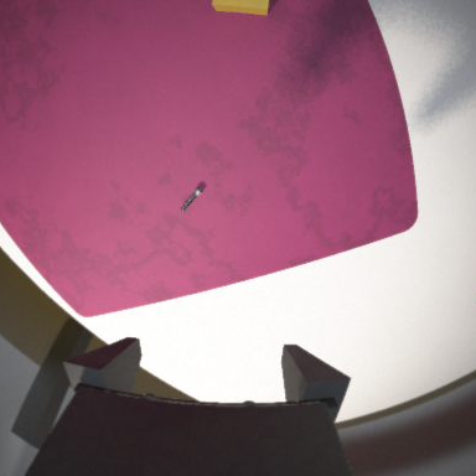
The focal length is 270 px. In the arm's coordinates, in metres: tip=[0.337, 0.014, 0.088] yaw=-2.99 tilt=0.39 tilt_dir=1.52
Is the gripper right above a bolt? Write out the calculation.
Bolt: at (192, 197)
Where the gripper would land: (231, 229)
Error right in the image: about -0.031 m
Error up in the image: about 0.031 m
Image right, in the arm's axes = (cos(yaw), sin(yaw)) = (cos(-2.99), sin(-2.99)) = (-0.989, -0.151)
Image up, in the arm's axes = (-sin(yaw), cos(yaw)) = (0.151, -0.989)
Move = error right * image right + error up * image up = -0.031 * (-0.989, -0.151) + 0.031 * (0.151, -0.989) = (0.035, -0.026) m
Goal = tip + move = (0.337, 0.014) + (0.035, -0.026) = (0.372, -0.012) m
Distance to move = sqrt(0.035^2 + (-0.026)^2) = 0.044 m
Lined up (within 0.02 m)? 0.044 >= 0.02, so no
